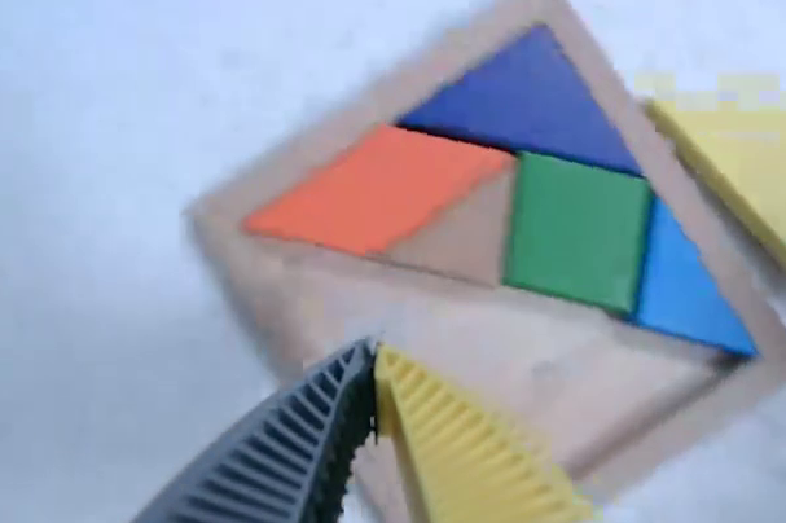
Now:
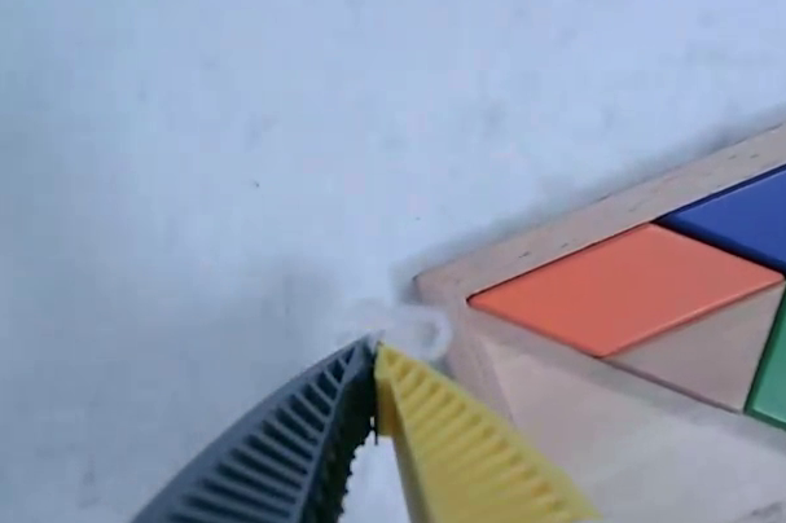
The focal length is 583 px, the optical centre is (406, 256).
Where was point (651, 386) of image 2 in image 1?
[420, 274]
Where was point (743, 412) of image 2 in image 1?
[502, 284]
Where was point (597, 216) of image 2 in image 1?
[343, 129]
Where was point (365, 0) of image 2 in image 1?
out of view
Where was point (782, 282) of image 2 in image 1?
[512, 161]
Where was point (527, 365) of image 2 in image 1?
[308, 277]
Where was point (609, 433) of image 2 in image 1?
[390, 323]
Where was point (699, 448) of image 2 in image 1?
[471, 321]
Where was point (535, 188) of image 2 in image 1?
[294, 114]
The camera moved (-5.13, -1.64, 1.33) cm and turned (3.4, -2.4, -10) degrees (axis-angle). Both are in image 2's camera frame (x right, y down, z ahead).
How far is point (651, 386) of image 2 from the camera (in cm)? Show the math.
In image 1: (420, 274)
Lens distortion: small
With the camera's turn undone = (420, 274) rotated by (-3.4, 2.4, 10) degrees = (438, 313)
Shift in x = 438 - 651 = -213 px
Pixels from centre = 438 - 406 = 32 px
Depth = (focal length * move right - pixels from centre * move ahead) / shift = (583 * (-5.13) - 32 * 1.33) / (-213) = (-2990.79 - 42.56) / (-213) = -3033.35 / (-213) = 14.2 cm
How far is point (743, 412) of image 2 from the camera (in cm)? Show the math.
In image 1: (502, 284)
Lens distortion: small
With the camera's turn undone = (502, 284) rotated by (-3.4, 2.4, 10) degrees = (518, 338)
Shift in x = 518 - 743 = -225 px
Pixels from centre = 518 - 406 = 112 px
Depth = (focal length * move right - pixels from centre * move ahead) / shift = (583 * (-5.13) - 112 * 1.33) / (-225) = (-2990.79 - 148.96) / (-225) = -3139.75 / (-225) = 14.0 cm
